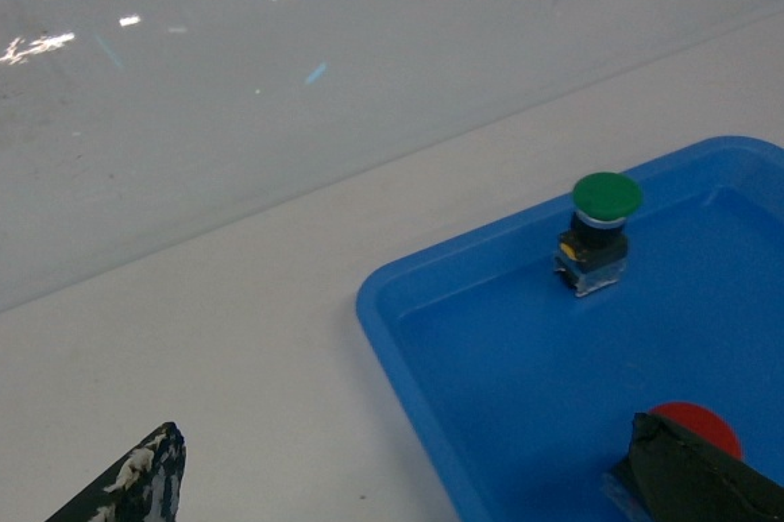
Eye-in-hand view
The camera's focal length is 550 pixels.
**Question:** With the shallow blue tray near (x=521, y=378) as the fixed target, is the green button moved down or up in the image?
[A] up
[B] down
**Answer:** [B] down

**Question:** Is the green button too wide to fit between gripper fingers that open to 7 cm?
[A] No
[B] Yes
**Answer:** [A] No

